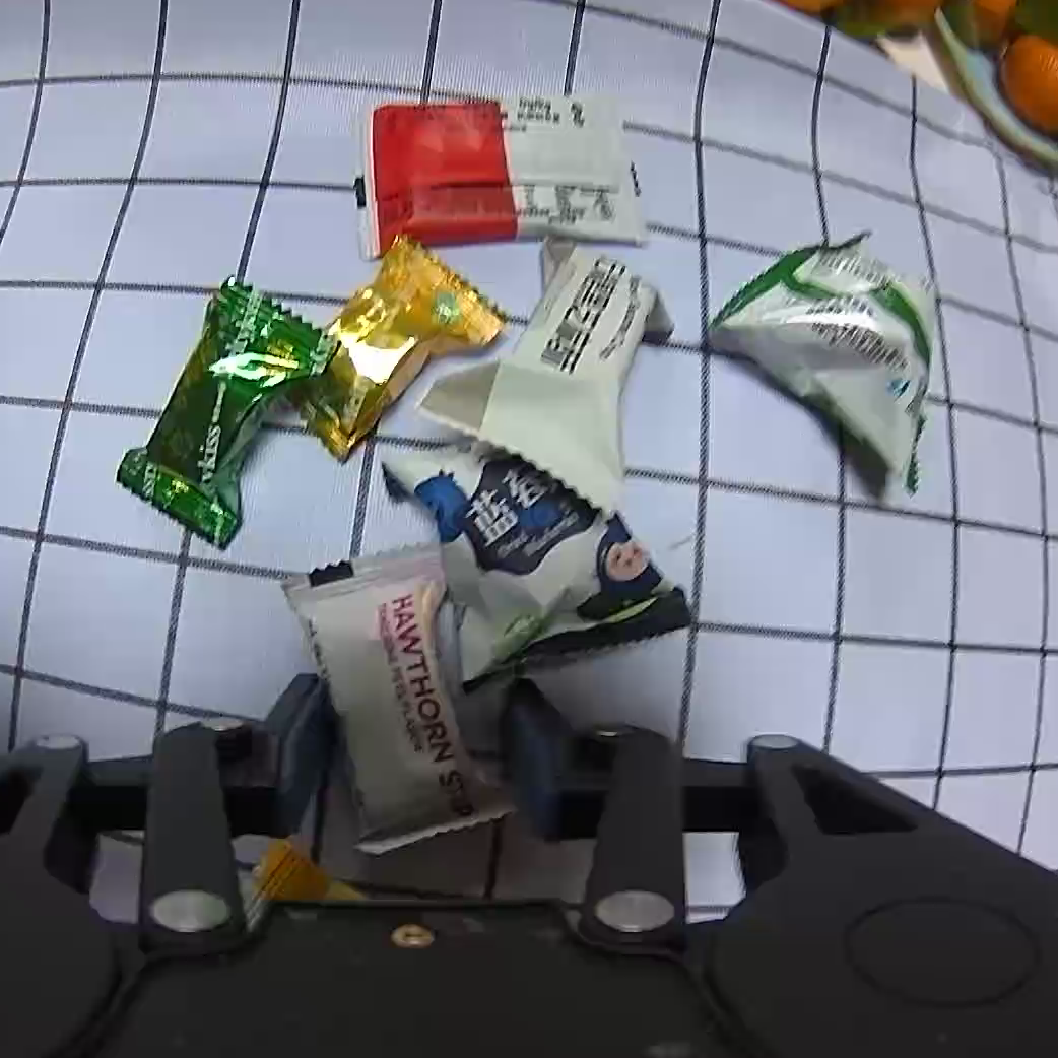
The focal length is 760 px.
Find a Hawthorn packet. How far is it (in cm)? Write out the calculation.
Location: (393, 692)
Edges: (358, 560), (438, 833)
Apparent size = sqrt((438 - 358)^2 + (833 - 560)^2) = 284 px
Physical size ≈ 6.3 cm
Depth = focal length * physical size / apparent size = 760 * 6.3 / 284 = 16.9 cm
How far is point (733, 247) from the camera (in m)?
0.191
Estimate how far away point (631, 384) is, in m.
0.183
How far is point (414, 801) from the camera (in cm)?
15.4
